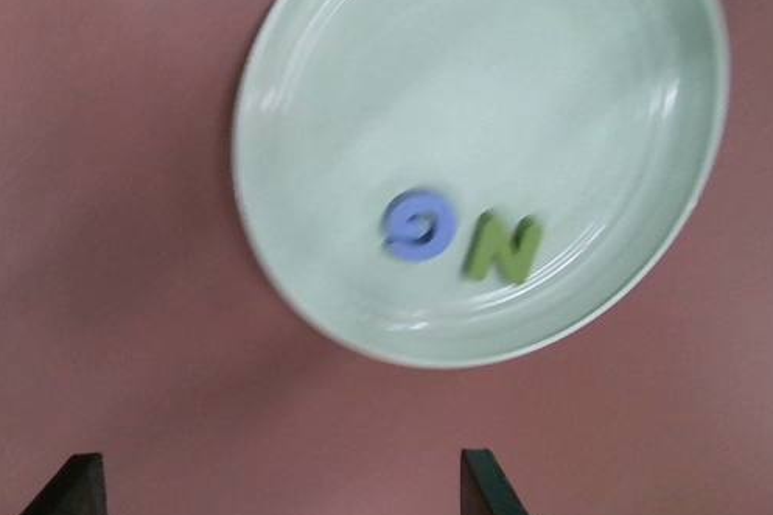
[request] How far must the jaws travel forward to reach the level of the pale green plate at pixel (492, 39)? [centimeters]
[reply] 9.1 cm along the approach axis.
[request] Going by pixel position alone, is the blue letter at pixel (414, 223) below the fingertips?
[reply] No.
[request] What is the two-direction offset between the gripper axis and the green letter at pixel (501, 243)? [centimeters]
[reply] Move 9.2 cm to the right and 4.6 cm up.
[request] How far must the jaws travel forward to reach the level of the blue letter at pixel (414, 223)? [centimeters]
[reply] 10.4 cm along the approach axis.
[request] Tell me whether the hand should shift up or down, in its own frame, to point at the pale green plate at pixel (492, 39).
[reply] Shift up.
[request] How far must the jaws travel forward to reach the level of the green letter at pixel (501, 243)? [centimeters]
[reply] 11.1 cm along the approach axis.
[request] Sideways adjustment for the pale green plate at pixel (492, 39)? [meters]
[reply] Best guess: 0.079 m to the right.
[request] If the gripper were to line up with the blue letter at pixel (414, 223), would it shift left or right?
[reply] Right, that's it.
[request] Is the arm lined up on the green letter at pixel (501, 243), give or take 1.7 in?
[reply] No
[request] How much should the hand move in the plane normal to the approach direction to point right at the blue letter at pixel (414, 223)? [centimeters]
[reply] In the end effector's frame, pointing the fingers straight at the blue letter at pixel (414, 223) calls for a shift of 5.2 cm to the right and 5.6 cm up.
